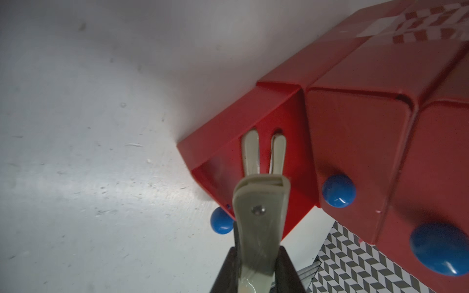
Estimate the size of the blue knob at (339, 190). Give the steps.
Physical size ≈ 3.0 cm
Edge pixels: (325, 200), (352, 182)
Apparent size = √((352 − 325)² + (200 − 182)²) = 32 px
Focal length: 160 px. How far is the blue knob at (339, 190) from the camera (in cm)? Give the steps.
Distance from the camera = focal length × physical size / apparent size = 160 × 3.0 / 32 = 15.0 cm
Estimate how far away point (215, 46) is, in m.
0.153
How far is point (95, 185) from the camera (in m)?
0.140
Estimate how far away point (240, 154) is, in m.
0.218
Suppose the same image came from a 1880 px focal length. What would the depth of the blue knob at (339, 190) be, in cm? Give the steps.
Distance from the camera = focal length × physical size / apparent size = 1880 × 3.0 / 32 = 176.2 cm
